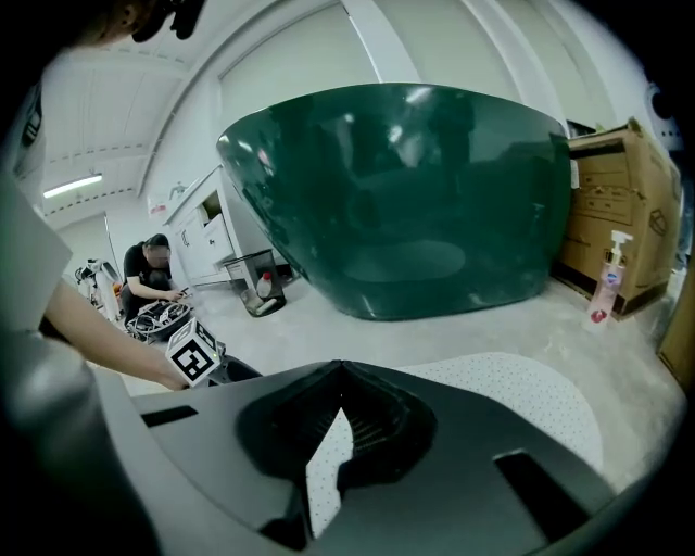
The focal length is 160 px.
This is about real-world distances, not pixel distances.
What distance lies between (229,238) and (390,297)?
2.733 feet

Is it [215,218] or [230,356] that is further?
[215,218]

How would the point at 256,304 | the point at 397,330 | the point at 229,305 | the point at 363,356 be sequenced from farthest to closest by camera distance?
1. the point at 229,305
2. the point at 256,304
3. the point at 397,330
4. the point at 363,356

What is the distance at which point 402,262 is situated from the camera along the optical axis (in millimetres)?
355

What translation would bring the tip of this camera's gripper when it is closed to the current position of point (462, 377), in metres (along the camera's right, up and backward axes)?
(0.225, -0.131, -0.137)

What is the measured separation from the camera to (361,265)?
38.1 centimetres

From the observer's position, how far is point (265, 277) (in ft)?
2.117

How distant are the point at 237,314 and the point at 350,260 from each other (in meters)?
0.707

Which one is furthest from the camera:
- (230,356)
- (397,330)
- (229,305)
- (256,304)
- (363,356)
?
(229,305)

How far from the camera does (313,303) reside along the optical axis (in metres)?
0.698

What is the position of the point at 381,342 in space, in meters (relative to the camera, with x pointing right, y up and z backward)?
(0.091, -0.162, -0.398)

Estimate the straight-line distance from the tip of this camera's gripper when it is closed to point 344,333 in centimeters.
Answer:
37.3

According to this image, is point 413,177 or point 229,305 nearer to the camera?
point 413,177

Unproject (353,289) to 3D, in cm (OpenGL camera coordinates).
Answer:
(2.0, -2.7, -43.7)

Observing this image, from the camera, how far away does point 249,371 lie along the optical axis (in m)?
0.290

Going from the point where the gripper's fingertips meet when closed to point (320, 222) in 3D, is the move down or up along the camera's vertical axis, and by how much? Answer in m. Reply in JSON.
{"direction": "up", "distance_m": 0.174}

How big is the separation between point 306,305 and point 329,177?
0.533m

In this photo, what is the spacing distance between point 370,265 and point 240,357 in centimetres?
47.2

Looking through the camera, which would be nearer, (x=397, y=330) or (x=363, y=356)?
(x=363, y=356)

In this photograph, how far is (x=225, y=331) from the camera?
59.7 cm

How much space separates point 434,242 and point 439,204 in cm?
7.9

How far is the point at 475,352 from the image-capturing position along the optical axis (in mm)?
286

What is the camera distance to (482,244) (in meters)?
0.301

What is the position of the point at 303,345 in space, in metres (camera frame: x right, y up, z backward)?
(-0.122, -0.191, -0.444)

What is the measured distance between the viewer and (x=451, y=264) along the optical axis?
33.9 cm

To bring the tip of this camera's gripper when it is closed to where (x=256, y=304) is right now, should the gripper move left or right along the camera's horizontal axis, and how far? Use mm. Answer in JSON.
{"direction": "left", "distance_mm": 393}

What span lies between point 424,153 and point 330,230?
0.234 meters
